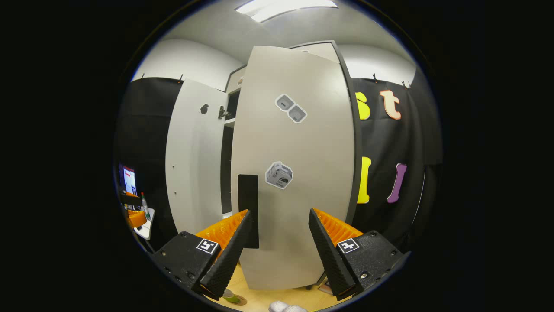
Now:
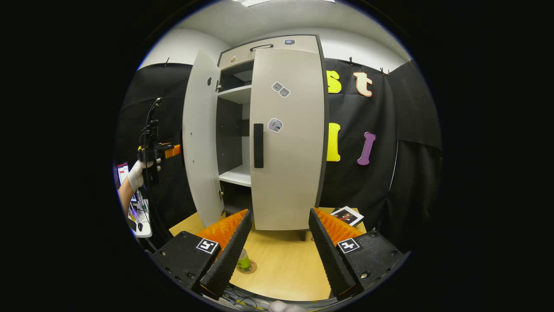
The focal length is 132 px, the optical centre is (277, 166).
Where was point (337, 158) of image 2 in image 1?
[366, 200]
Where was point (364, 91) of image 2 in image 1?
[393, 113]
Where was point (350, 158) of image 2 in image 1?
[380, 198]
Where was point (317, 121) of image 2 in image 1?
[343, 161]
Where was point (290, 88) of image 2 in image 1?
[305, 108]
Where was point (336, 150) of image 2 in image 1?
[366, 190]
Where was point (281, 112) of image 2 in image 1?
[291, 148]
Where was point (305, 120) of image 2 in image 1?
[327, 160]
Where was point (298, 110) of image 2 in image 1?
[317, 144]
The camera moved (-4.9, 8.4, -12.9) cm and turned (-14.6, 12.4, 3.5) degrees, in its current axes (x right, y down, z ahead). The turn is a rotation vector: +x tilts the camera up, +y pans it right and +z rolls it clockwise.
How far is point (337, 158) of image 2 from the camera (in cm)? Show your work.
Match in image 1: (366, 200)
Lens distortion: too large to triangulate
Depth ≈ 92.4 cm
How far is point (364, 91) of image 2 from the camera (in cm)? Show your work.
Match in image 1: (393, 113)
Lens distortion: too large to triangulate
Depth ≈ 68.6 cm
